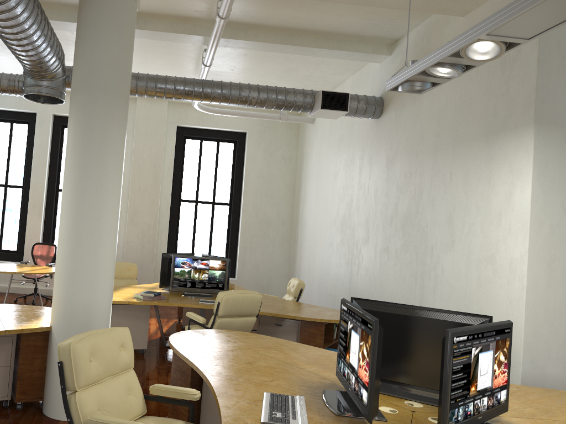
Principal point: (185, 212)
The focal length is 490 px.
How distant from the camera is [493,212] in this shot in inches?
177

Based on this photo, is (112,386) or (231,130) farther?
(231,130)

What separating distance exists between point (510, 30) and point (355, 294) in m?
5.22

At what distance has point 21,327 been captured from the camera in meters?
4.06

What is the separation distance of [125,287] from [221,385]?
4.38 meters

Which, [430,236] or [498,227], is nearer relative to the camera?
[498,227]

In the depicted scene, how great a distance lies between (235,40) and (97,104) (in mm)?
3279

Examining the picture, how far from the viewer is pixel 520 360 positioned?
4.03 m

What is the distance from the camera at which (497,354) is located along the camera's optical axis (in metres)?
2.59

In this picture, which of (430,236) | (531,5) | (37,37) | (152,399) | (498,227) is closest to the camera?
(531,5)

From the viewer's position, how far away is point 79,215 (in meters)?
4.10

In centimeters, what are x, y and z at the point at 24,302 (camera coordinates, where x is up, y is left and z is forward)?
(-175, 309, 943)

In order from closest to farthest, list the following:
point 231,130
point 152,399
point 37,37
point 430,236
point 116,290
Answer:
point 152,399
point 37,37
point 430,236
point 116,290
point 231,130

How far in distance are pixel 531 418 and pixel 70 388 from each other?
8.53 ft

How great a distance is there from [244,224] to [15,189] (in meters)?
8.91

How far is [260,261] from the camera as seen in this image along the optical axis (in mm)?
10887

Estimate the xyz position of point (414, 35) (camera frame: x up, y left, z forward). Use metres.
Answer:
(2.24, -2.91, 6.20)

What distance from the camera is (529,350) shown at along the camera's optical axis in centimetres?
403

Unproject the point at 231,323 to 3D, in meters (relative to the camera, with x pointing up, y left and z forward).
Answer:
(-1.24, -0.52, 5.47)

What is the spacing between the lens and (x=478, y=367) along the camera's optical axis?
96.2 inches

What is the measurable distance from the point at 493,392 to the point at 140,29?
572cm

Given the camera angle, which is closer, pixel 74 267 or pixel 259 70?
pixel 74 267

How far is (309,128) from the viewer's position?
404 inches
